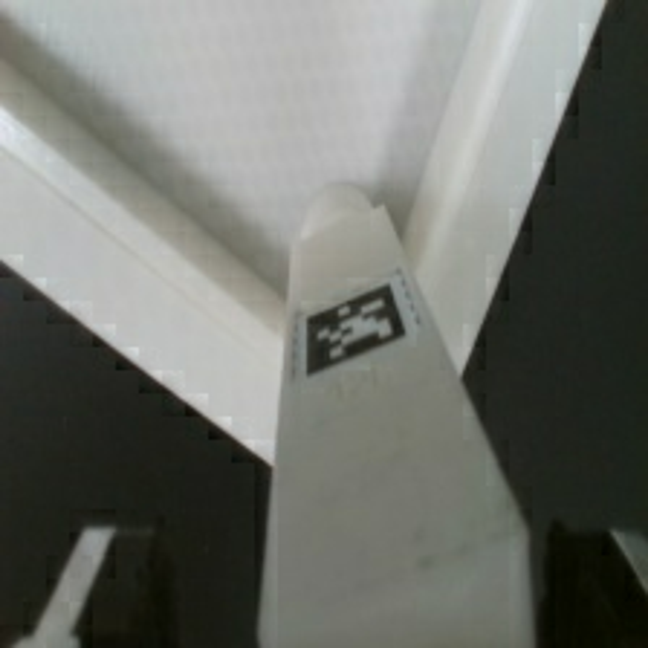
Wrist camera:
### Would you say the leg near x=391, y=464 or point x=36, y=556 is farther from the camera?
Point x=36, y=556.

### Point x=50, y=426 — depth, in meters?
It's about 0.188m away.

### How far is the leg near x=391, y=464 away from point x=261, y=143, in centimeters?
Estimated: 12.1cm.

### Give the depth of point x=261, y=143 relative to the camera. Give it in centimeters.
Around 16.9cm.

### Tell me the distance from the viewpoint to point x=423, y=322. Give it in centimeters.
Its depth is about 8.8cm.

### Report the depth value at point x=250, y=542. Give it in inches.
I'd estimate 8.0in.

